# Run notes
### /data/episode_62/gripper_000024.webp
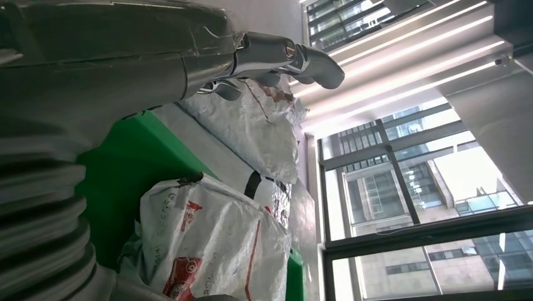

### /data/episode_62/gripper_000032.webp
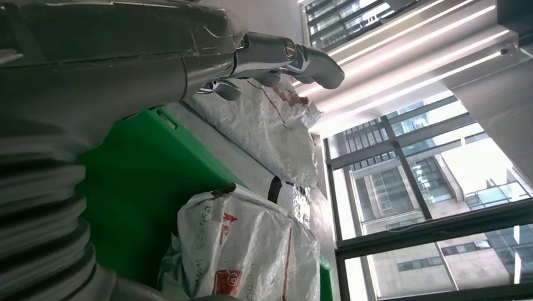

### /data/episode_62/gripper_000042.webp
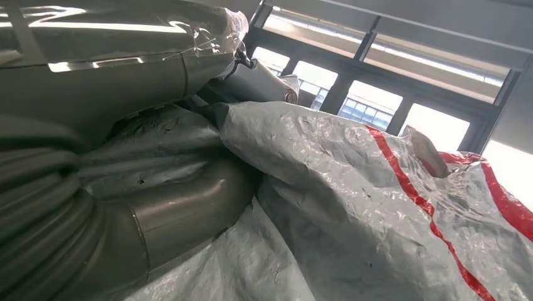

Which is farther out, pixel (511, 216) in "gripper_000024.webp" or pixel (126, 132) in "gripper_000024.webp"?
Pixel (511, 216) in "gripper_000024.webp".
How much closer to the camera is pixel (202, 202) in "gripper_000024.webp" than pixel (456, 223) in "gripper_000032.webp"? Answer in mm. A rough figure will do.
2397 millimetres.
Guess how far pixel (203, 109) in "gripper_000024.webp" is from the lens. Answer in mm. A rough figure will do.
376 millimetres.
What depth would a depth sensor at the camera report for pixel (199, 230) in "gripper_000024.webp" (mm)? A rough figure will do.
228 millimetres.
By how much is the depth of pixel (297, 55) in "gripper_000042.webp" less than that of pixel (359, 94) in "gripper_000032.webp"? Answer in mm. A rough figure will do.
826 millimetres.
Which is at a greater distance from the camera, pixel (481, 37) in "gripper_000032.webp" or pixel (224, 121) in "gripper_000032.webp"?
Pixel (481, 37) in "gripper_000032.webp".
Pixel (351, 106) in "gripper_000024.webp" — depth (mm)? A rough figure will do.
3823 millimetres.
